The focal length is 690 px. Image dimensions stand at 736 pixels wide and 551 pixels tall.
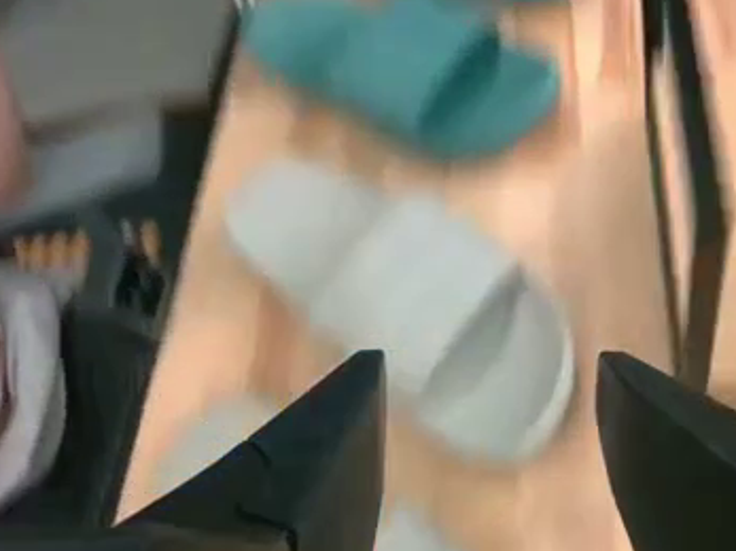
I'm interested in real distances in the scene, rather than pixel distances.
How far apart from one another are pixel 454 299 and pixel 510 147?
0.144m

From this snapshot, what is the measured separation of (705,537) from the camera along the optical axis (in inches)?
2.86

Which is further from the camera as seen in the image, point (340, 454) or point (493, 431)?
point (493, 431)

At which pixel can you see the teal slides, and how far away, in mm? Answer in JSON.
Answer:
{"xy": [414, 62], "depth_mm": 434}

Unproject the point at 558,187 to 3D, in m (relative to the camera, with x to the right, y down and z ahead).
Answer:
(0.117, -0.054, 0.413)

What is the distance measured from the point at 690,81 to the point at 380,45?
272 millimetres

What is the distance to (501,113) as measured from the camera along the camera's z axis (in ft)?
1.407

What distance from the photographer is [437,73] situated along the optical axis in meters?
0.428

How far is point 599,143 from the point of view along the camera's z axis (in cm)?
41.9

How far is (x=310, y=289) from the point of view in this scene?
399 mm

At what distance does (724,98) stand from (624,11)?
0.468ft

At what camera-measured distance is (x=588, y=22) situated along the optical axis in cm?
47.1

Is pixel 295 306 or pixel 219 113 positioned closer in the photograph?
pixel 295 306

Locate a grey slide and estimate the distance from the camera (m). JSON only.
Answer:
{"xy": [406, 297], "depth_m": 0.348}

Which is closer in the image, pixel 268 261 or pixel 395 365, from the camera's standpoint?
pixel 395 365

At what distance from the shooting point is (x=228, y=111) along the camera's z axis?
547 millimetres

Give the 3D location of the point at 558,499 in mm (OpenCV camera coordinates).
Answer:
(93, 109, 330)

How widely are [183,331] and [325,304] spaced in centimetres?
13.4

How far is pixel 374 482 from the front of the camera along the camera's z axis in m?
0.094
